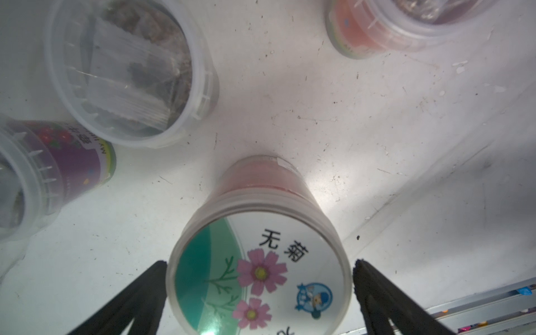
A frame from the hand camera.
Seen from the camera, the seed container near (260, 261) lies at a depth of 8.0 centimetres.
For pointing at the seed container near (260, 261), the required shift in the wrist image is up.
